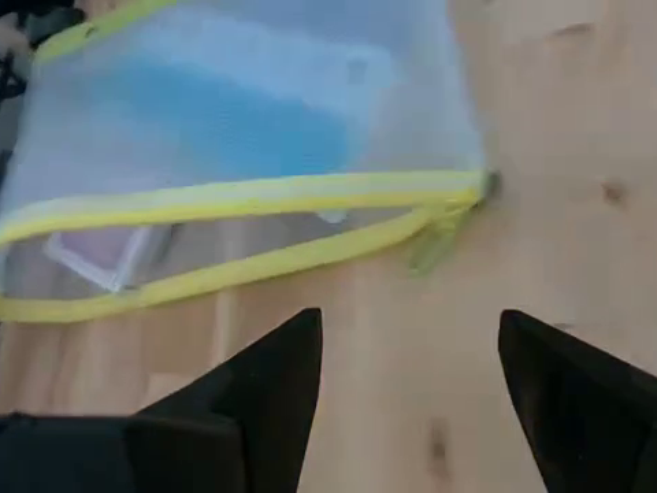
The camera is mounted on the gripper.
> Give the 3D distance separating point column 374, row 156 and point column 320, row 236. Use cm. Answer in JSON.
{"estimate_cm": 5}
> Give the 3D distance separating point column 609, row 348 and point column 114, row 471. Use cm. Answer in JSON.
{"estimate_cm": 20}
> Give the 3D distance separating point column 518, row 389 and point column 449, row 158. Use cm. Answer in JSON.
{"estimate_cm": 16}
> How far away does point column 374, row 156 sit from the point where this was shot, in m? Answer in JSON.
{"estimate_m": 0.24}
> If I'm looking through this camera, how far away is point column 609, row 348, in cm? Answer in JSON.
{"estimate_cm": 18}
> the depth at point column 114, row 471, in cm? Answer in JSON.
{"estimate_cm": 4}
